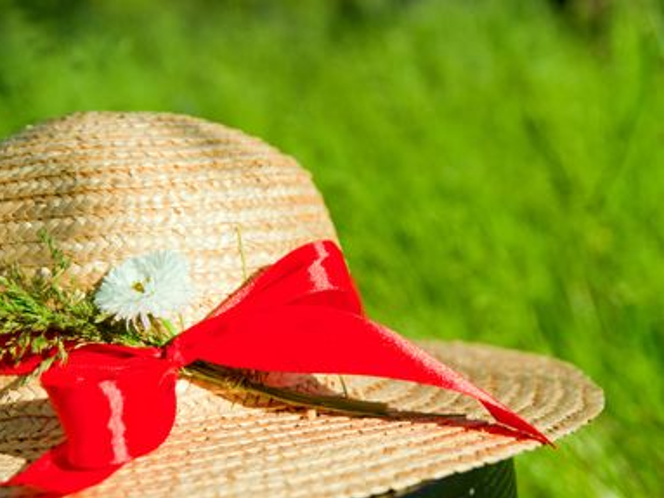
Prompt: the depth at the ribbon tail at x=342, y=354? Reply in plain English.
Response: Maybe 64.4 cm.

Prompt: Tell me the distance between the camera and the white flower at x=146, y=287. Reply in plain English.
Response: 64.5 cm, roughly.

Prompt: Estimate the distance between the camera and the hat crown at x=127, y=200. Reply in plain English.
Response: It's 67.3 cm away.

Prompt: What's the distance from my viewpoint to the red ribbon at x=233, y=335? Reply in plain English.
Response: Roughly 64.3 cm from the viewpoint.

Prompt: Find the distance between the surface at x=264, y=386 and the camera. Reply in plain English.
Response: Maybe 66.9 cm.

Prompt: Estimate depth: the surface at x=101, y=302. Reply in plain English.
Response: 64.7 cm, roughly.

